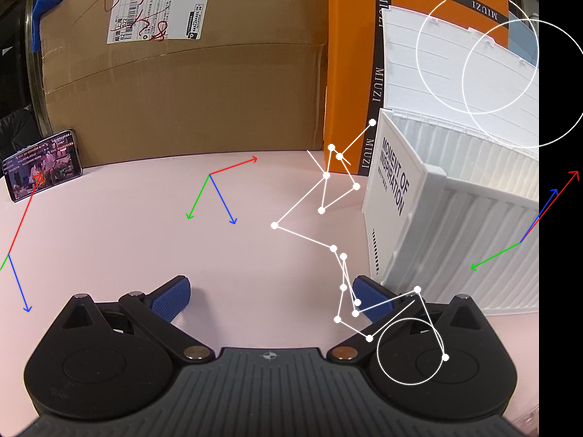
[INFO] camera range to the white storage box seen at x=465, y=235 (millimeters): 88
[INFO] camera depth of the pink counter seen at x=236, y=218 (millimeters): 211
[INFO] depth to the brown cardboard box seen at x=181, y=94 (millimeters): 264
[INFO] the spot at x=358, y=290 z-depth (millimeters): 129
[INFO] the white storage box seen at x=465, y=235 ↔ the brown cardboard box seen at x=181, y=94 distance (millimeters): 306
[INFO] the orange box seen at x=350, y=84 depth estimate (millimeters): 207
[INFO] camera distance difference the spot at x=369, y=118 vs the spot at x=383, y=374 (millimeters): 175
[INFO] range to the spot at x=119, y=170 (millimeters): 298
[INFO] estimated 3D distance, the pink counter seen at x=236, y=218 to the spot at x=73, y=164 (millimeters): 288
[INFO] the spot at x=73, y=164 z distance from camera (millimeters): 285
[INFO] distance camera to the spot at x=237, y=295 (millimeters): 150
